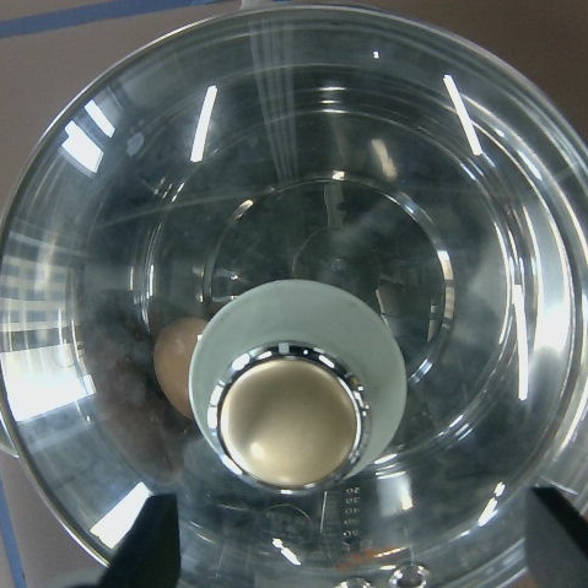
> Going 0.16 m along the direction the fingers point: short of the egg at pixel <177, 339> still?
no
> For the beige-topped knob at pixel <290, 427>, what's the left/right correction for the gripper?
left: 0.016 m
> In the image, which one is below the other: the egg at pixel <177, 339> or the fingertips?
the fingertips
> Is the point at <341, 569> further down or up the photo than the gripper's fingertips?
down
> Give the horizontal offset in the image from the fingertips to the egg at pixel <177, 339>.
left: 0.076 m
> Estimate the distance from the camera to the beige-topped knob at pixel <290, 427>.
0.149 m
